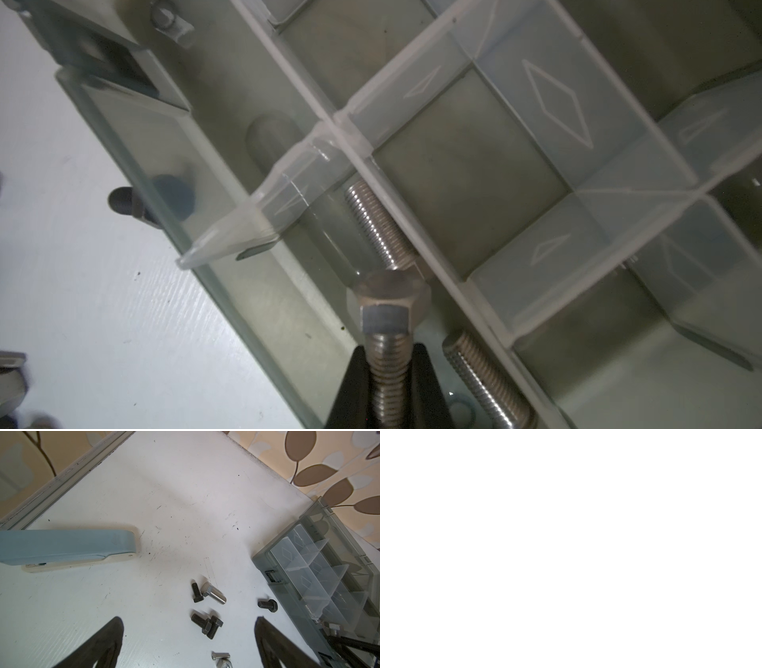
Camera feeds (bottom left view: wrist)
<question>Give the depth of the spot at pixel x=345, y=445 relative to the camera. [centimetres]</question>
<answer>about 35.3 cm</answer>
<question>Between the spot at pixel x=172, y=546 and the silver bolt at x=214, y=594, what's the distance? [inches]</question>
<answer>about 4.7 in</answer>
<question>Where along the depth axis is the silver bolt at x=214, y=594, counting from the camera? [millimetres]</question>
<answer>about 250 mm</answer>
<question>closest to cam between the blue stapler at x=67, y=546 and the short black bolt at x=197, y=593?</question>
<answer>the blue stapler</answer>
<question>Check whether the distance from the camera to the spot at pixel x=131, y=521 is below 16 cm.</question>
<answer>no</answer>
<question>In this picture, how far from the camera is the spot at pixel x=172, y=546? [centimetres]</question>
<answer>about 26.8 cm</answer>
